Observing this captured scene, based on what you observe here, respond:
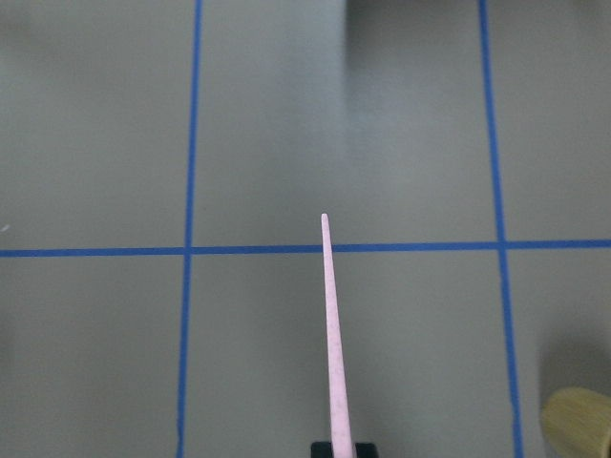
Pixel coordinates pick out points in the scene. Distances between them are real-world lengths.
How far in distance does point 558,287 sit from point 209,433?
46.0cm

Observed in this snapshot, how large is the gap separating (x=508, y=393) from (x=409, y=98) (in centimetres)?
38.3

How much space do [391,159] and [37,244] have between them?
497 millimetres

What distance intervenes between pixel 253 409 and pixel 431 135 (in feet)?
1.359

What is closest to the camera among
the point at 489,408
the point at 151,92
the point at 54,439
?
the point at 489,408

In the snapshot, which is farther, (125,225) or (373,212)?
(125,225)

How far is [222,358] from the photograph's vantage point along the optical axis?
1.847 feet

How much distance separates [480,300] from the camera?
534 millimetres

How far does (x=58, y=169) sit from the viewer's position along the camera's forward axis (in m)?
0.629

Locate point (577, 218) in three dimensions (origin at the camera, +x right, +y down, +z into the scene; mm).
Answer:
(328, -12, 535)

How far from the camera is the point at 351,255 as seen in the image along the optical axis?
0.563 metres

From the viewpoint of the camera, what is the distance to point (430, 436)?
0.516m

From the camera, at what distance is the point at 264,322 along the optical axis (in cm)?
56.4

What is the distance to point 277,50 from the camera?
619mm

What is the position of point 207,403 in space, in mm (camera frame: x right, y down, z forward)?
(-124, 221, 554)

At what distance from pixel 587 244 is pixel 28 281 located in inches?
27.86

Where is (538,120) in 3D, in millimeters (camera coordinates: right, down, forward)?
(295, -136, 559)

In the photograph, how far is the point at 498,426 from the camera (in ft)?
1.656

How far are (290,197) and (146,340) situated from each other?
0.263 meters

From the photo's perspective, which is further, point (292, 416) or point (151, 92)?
point (151, 92)

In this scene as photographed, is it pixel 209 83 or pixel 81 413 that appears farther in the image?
pixel 209 83

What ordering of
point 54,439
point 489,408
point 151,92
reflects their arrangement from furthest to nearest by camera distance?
point 151,92 → point 54,439 → point 489,408

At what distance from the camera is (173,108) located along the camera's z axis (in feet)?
2.047
